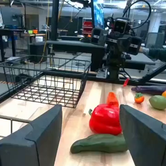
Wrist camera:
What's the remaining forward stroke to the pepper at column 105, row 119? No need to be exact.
20cm

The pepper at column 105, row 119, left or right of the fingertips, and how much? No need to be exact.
5cm right

